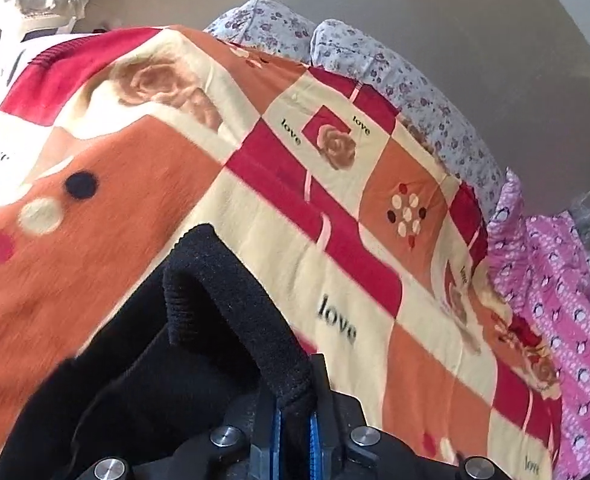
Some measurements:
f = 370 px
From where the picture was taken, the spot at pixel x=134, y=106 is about 44.2 cm away.
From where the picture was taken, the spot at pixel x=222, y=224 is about 33.9 cm away.
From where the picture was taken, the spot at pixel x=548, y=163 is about 134.9 cm away.
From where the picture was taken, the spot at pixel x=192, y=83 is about 53.7 cm away.
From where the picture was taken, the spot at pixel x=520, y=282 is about 119.1 cm away.
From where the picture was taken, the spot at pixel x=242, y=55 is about 71.9 cm away.
